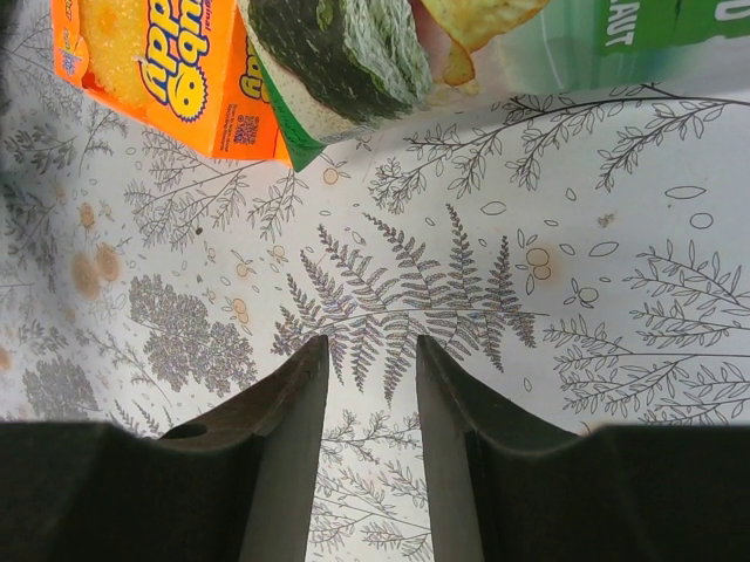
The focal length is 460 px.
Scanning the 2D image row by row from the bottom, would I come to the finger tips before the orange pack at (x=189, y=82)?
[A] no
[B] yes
[B]

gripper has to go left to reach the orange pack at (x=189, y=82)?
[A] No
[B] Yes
[B]

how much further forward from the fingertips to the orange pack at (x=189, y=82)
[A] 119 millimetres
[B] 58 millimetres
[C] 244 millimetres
[A]

